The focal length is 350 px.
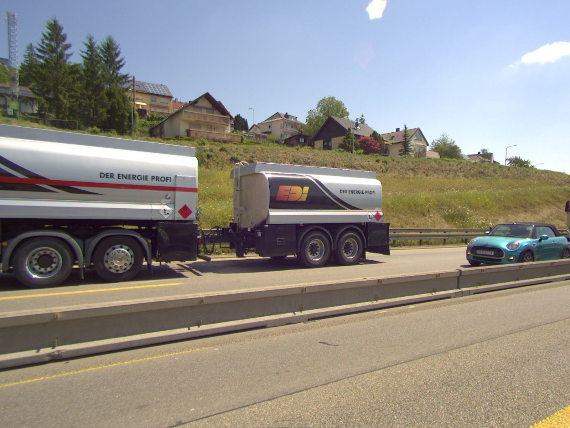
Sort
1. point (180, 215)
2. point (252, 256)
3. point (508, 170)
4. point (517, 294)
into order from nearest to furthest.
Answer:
point (517, 294), point (180, 215), point (252, 256), point (508, 170)

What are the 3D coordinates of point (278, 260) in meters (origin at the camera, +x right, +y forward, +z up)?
(-0.21, 11.13, -1.43)

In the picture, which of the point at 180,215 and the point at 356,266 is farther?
the point at 356,266

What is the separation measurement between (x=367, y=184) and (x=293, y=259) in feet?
10.9

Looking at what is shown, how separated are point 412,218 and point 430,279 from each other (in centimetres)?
1960

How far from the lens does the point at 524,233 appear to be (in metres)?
11.3

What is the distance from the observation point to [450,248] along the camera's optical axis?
52.9 ft

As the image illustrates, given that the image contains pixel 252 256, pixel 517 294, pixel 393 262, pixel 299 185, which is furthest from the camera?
pixel 252 256

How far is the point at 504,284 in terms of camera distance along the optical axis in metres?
7.76

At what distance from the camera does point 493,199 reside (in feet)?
114

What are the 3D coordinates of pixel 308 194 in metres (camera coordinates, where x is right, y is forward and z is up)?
(0.68, 10.15, 0.53)

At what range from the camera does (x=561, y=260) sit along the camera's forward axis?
9310mm

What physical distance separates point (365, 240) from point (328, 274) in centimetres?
312

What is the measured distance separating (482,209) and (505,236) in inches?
930

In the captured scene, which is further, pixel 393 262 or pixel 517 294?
pixel 393 262

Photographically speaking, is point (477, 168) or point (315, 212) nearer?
point (315, 212)

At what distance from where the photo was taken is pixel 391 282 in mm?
6075

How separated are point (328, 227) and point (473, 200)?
2654 cm

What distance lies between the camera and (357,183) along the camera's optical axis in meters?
11.1

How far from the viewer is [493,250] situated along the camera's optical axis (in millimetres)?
11091

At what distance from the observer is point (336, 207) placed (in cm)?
1065

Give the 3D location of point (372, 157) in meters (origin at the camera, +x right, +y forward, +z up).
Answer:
(13.11, 52.65, 8.19)

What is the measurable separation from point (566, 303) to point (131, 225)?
982 centimetres
